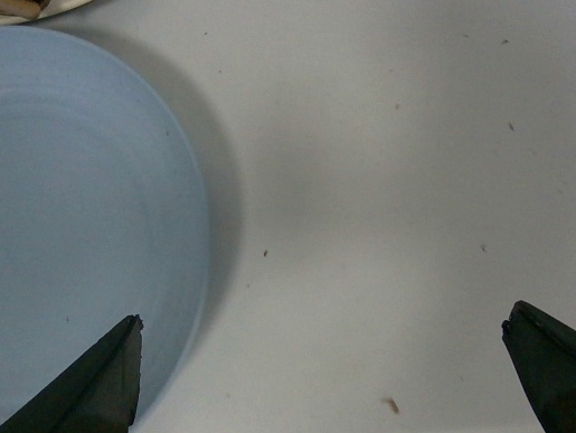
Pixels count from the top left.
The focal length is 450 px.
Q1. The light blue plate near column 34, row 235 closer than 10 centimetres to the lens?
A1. no

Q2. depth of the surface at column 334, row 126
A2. 23.4 centimetres

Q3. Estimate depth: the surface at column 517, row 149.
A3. 23.0 centimetres

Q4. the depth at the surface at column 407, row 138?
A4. 23.2 centimetres

